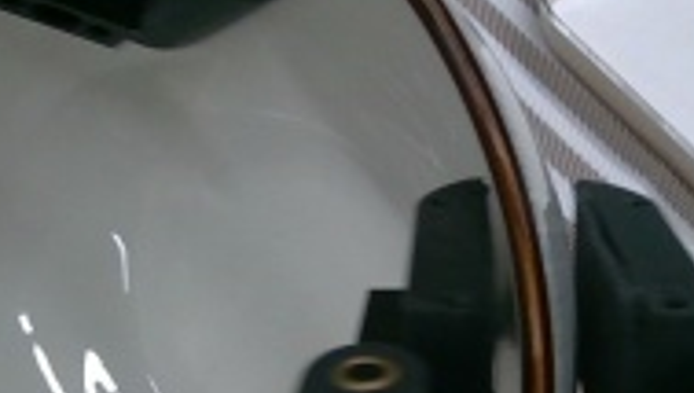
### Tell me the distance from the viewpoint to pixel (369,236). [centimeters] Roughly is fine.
13cm.

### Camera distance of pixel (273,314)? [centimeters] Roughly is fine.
15cm.

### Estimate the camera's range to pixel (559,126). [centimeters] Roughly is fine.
26cm.

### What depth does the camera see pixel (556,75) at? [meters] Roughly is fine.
0.28m.

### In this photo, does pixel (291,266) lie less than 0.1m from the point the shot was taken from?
No.

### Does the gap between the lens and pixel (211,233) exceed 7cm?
Yes.

